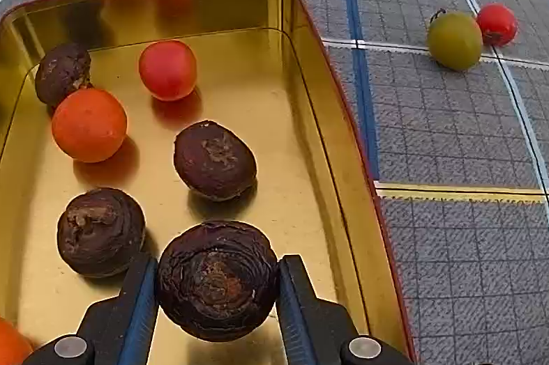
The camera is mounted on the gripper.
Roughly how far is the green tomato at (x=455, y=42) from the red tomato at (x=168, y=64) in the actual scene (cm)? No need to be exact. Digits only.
17
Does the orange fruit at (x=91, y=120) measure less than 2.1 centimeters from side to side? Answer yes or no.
no
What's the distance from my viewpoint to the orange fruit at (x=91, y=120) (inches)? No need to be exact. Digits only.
8
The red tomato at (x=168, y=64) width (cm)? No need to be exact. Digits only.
3
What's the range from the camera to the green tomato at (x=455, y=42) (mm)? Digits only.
217
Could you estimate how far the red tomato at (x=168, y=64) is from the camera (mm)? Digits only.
220
